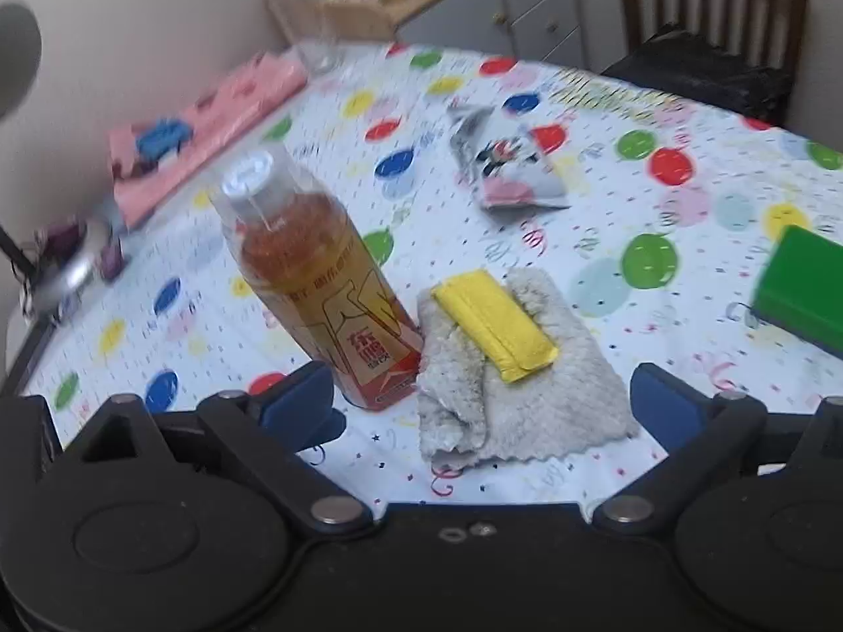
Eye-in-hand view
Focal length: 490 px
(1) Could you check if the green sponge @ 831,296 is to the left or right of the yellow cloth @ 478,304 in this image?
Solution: right
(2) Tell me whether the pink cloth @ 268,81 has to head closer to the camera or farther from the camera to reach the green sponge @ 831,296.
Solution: closer
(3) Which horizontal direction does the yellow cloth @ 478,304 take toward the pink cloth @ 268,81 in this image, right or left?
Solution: left
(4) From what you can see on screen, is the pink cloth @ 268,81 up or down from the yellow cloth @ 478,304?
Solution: up
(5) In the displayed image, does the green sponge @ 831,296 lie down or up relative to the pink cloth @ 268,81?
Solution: down
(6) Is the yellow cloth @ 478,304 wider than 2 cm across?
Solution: yes
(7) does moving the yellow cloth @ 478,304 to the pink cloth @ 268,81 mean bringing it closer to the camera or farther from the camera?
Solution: farther
